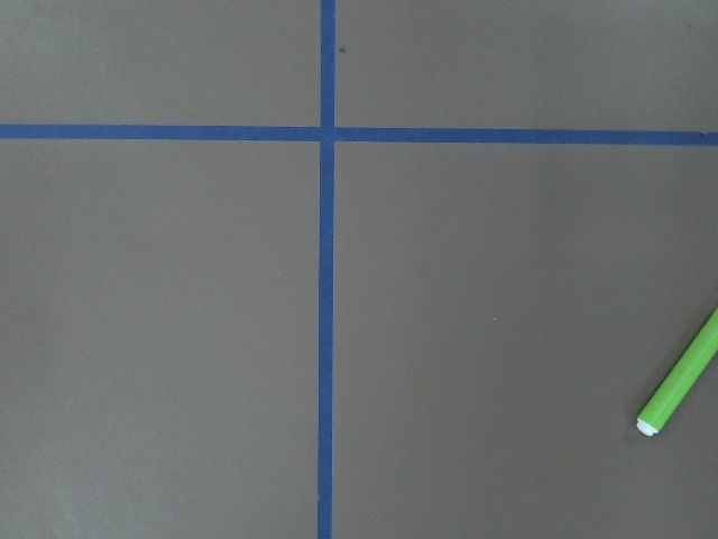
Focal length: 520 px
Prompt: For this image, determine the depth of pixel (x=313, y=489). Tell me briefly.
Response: The camera is 14.6 inches from pixel (x=313, y=489).

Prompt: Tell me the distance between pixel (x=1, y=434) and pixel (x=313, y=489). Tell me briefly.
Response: Roughly 8.9 inches in a straight line.

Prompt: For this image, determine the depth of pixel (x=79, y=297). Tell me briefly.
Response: That's 14.5 inches.

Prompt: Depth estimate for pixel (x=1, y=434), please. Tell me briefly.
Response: Around 14.5 inches.

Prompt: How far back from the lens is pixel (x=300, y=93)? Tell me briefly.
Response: Roughly 14.5 inches.

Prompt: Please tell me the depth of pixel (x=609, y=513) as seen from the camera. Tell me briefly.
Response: Pixel (x=609, y=513) sits about 14.7 inches away.

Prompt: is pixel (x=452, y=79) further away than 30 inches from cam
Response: No.

